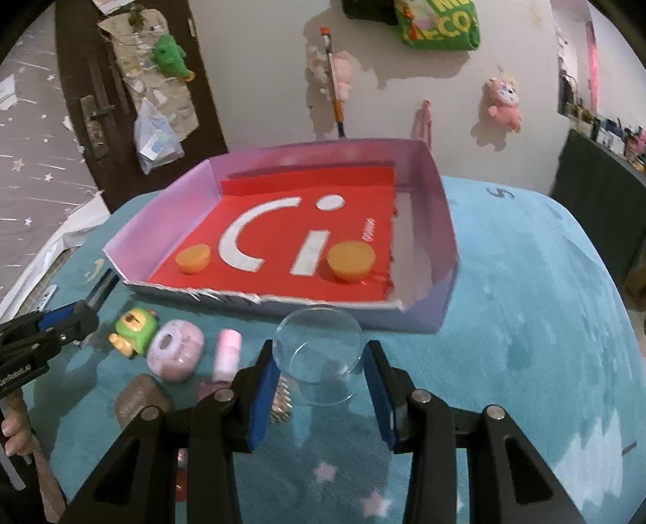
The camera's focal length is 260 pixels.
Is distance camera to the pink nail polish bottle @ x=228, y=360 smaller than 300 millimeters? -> Yes.
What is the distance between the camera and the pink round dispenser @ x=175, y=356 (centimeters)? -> 15.1 centimeters.
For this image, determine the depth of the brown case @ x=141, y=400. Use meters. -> 0.129 meters.
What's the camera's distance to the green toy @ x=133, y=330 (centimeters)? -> 16.7 centimeters.
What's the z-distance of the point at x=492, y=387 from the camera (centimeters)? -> 12.2 centimeters.
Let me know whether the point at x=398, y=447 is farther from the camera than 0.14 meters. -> No.
